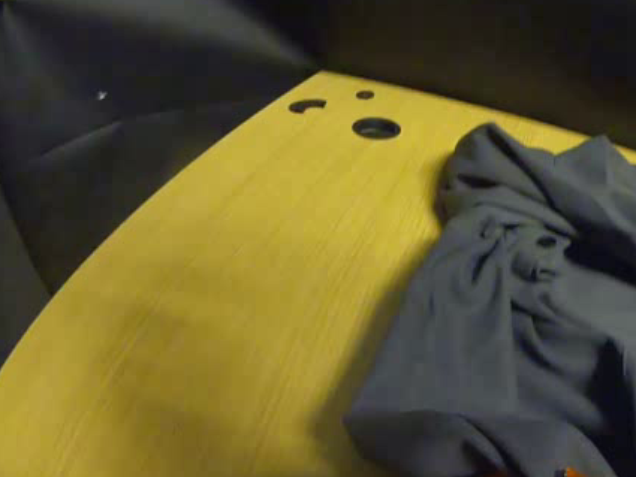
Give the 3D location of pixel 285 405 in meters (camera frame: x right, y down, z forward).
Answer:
(-0.025, 0.102, 0.254)

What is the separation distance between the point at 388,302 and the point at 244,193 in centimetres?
18.7

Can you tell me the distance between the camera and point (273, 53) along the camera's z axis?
62.8 centimetres

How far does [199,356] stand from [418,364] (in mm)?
137

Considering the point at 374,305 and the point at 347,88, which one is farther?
the point at 347,88

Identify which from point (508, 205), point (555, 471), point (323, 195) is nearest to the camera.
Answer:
point (555, 471)

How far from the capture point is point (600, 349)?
9.45 inches

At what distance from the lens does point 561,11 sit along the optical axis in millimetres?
404

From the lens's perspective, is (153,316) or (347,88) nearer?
(153,316)

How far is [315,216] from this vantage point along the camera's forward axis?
399 millimetres

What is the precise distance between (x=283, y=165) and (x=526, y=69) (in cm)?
30.1

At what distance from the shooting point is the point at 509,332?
255mm

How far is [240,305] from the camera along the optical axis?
0.319 meters

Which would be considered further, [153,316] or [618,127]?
[618,127]

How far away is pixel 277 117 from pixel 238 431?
0.422m

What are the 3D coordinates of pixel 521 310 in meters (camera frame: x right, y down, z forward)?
(0.128, 0.053, 0.282)

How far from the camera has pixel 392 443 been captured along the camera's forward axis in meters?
0.165

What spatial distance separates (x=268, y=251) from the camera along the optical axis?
1.194ft

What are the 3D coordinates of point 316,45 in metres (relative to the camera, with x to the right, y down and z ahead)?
(-0.026, -0.287, 0.605)

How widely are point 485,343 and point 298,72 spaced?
1.752ft

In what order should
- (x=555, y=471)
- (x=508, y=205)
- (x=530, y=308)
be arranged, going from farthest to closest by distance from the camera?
(x=508, y=205) > (x=530, y=308) > (x=555, y=471)

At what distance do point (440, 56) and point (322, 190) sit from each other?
262 mm

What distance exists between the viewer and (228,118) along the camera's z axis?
2.192 ft
